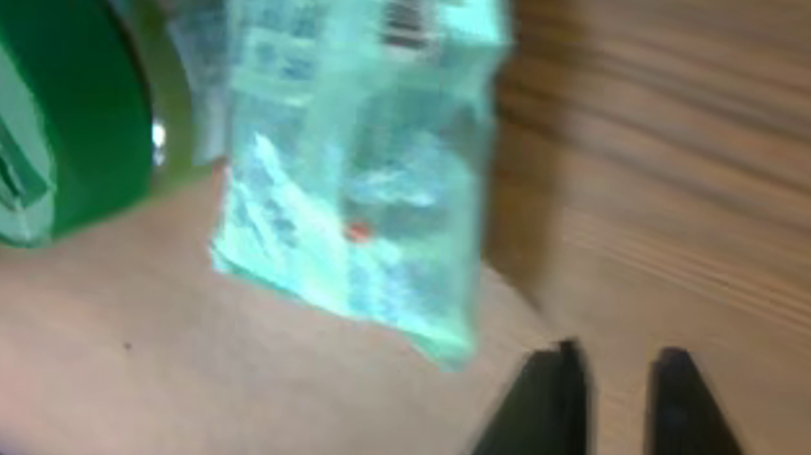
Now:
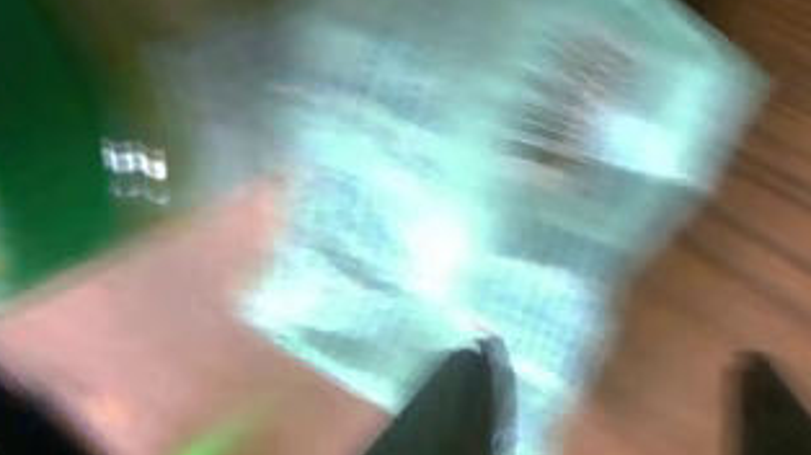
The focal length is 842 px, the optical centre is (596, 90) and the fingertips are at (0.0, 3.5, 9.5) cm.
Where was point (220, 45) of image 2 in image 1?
[197, 32]
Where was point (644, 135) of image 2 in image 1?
[459, 15]
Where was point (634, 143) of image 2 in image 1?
[454, 22]
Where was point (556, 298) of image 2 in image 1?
[435, 160]
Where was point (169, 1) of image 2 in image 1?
out of view
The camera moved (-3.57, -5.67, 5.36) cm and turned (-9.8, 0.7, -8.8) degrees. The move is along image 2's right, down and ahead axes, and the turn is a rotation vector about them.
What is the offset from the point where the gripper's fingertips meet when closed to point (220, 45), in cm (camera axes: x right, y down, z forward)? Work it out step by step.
In image 1: (197, 32)
Lens distortion: small
With the camera's turn undone = (197, 32) rotated by (9.8, -0.7, 8.8) degrees = (196, -181)
Shift in y = -181 - 45 = -226 px
Pixels from centre = -181 - 90 = -271 px
Depth = (focal length * move down - pixels from centre * move ahead) / shift = (842 * (-5.67) - (-271) * 5.36) / (-226) = (-4774.14 - (-1452.56)) / (-226) = -3321.58 / (-226) = 14.7 cm
Right of the camera = (x - centre x) * depth / focal length = (220 - 596) * 14.7 / 842 = -6.6 cm
Down from the camera = (y - centre y) * depth / focal length = (45 - 90) * 14.7 / 842 = -0.8 cm
From the fingertips = (right, down, depth) - fingertips = (-6.6, -0.8, 14.7) - (0.0, 3.5, 9.5) = (-6.6, -4.3, 5.2) cm
Between the fingers? no
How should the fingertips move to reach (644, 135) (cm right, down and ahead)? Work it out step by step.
In image 1: (459, 15)
Lens distortion: small
With the camera's turn undone = (459, 15) rotated by (9.8, -0.7, 8.8) degrees = (469, -156)
Shift in y = -156 - 135 = -291 px
Pixels from centre = -156 - 90 = -246 px
Depth = (focal length * move down - pixels from centre * move ahead) / shift = (842 * (-5.67) - (-246) * 5.36) / (-291) = (-4774.14 - (-1318.56)) / (-291) = -3455.58 / (-291) = 11.9 cm
Right of the camera = (x - centre x) * depth / focal length = (644 - 596) * 11.9 / 842 = 0.7 cm
Down from the camera = (y - centre y) * depth / focal length = (135 - 90) * 11.9 / 842 = 0.6 cm
From the fingertips = (right, down, depth) - fingertips = (0.7, 0.6, 11.9) - (0.0, 3.5, 9.5) = (0.7, -2.9, 2.4) cm
Between the fingers? no
